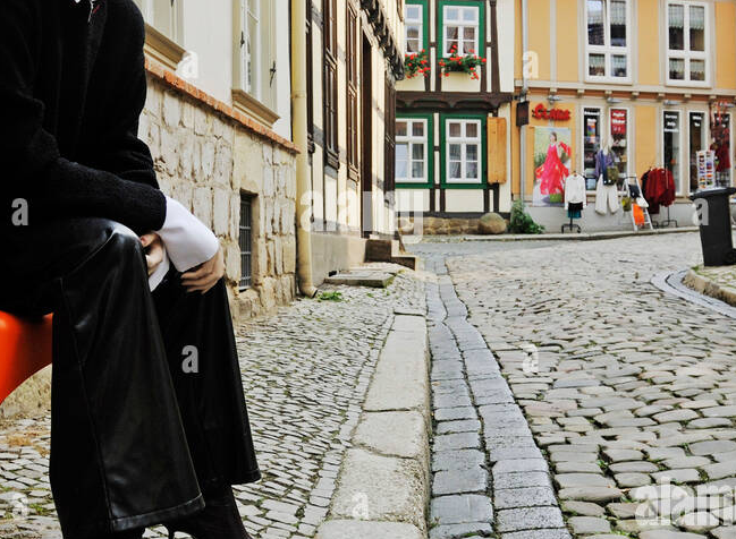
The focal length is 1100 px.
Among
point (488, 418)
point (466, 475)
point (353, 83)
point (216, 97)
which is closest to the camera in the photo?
point (466, 475)

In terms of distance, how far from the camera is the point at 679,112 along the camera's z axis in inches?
1187

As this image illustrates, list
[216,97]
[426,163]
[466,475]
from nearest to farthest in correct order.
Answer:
[466,475] < [216,97] < [426,163]

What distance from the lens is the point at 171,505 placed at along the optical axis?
185 cm

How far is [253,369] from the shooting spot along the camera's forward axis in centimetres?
548

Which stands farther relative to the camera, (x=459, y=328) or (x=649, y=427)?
(x=459, y=328)

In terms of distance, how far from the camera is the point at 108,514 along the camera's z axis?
1.80m

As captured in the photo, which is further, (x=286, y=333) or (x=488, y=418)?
(x=286, y=333)

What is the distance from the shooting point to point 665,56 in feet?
98.6

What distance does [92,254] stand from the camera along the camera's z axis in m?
1.85

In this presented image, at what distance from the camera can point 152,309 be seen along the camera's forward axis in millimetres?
1907

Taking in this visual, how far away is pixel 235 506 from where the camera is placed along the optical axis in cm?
245

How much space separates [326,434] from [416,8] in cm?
2561

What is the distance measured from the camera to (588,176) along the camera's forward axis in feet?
95.6

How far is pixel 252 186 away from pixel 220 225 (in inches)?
43.2

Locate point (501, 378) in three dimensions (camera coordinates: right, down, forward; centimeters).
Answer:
(72, 59, 589)

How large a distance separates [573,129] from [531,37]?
8.80 ft

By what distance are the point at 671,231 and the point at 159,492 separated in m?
23.4

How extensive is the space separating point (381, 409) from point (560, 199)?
81.2 feet

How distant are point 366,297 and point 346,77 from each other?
5331mm

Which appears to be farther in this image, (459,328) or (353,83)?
(353,83)

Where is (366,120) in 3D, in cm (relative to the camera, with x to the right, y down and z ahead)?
(-2, -237, 1740)

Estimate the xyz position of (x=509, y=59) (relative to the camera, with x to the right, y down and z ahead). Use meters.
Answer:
(3.75, -5.57, 29.04)
